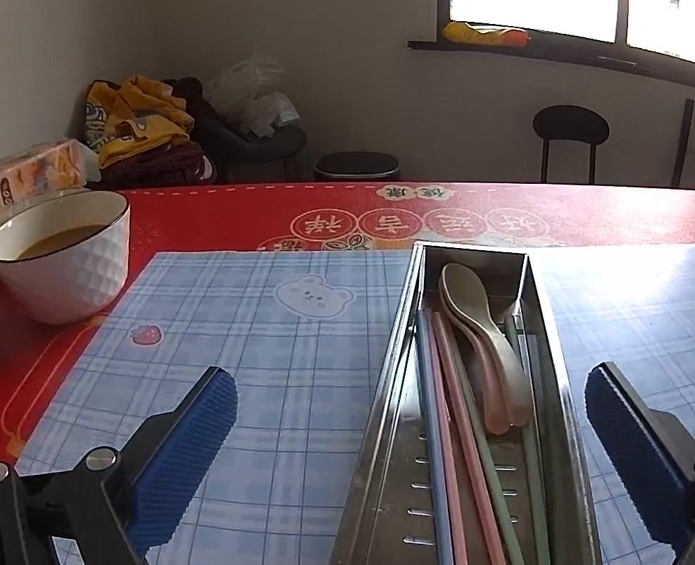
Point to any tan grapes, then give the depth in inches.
The camera can't see the tan grapes from here.
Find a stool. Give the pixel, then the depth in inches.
(570, 133), 44.5in
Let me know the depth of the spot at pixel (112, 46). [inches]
Its depth is about 33.8in.
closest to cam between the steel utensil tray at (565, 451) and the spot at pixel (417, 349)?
Going with the steel utensil tray at (565, 451).
